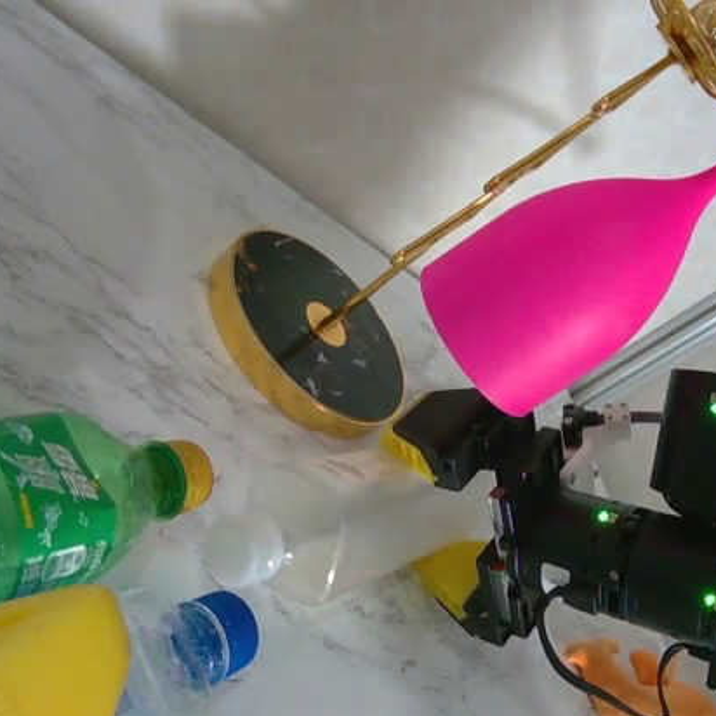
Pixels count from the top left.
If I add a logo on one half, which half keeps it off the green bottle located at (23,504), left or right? right
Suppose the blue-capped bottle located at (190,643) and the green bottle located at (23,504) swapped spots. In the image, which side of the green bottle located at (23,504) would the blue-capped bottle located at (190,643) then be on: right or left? left
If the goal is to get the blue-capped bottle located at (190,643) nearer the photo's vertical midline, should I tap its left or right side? left
